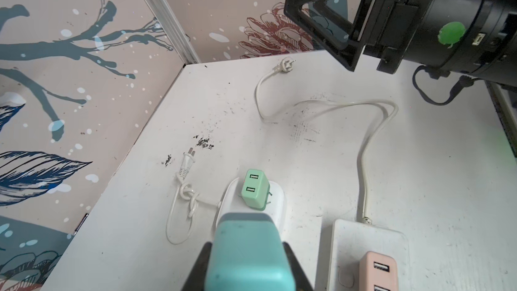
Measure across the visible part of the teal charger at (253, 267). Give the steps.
True span ~ 2.4 cm
Edge pixels: (207, 267), (290, 267)
Span in the image = 290 - 207 = 83 px
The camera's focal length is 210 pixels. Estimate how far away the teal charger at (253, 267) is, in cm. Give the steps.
Distance = focal length * true span / span in the image = 210 * 2.4 / 83 = 6.1 cm
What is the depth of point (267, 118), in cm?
45.2
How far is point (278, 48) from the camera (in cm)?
63.0
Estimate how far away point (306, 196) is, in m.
0.33
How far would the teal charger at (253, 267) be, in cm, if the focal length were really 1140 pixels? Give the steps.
Distance = focal length * true span / span in the image = 1140 * 2.4 / 83 = 33.0 cm
